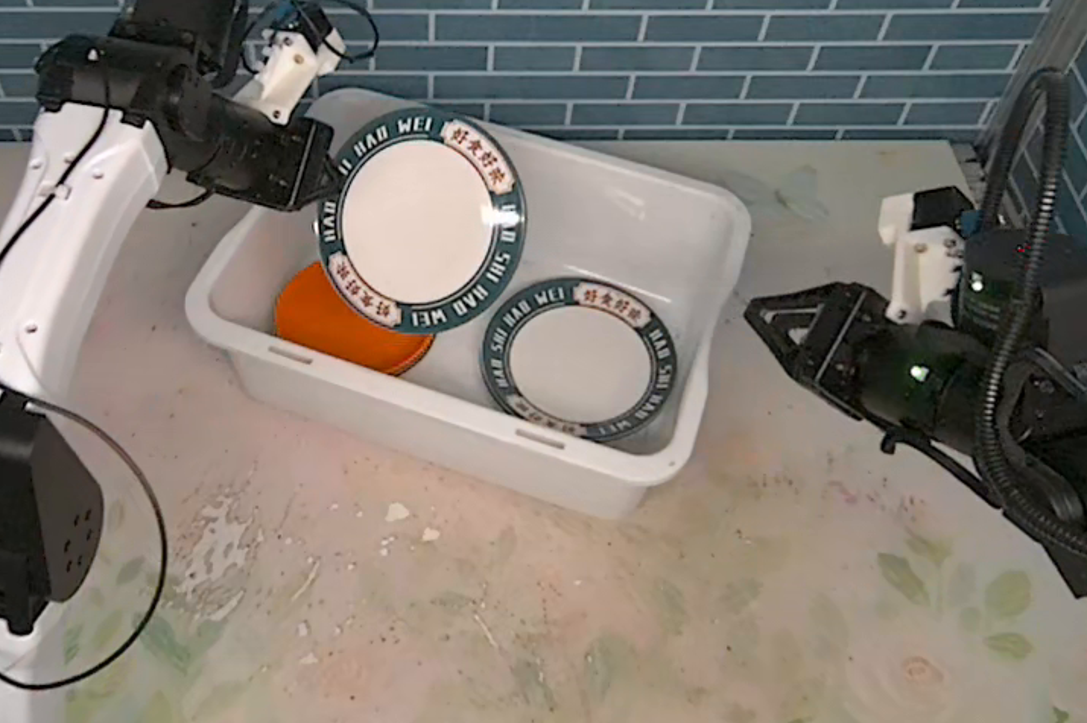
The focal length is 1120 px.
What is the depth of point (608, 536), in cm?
94.8
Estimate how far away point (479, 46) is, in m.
1.16
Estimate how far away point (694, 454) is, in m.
0.84
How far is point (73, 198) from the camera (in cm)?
57.9
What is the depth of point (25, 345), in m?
0.54
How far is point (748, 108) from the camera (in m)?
1.24
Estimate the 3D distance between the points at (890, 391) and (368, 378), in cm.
40.0
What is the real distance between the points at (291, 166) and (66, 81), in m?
0.18
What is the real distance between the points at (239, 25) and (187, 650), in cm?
49.0
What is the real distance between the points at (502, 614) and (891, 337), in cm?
41.1
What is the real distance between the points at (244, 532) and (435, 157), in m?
0.36
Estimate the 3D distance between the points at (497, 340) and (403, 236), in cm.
16.3
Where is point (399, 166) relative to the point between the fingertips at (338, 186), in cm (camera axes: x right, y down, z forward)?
4.7, -1.6, 1.2
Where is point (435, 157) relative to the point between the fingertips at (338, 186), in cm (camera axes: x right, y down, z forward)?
7.6, -2.5, 3.5
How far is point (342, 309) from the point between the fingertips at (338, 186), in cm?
9.6
